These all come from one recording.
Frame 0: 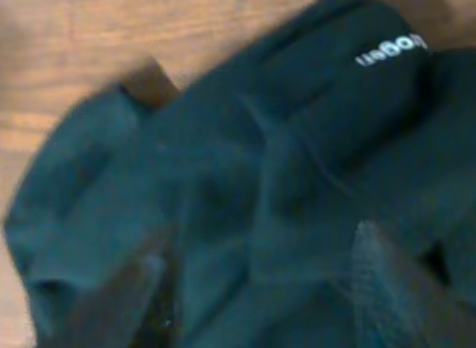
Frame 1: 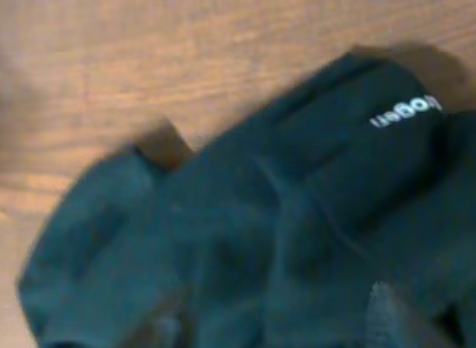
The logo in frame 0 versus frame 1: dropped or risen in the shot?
risen
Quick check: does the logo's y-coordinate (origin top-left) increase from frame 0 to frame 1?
yes
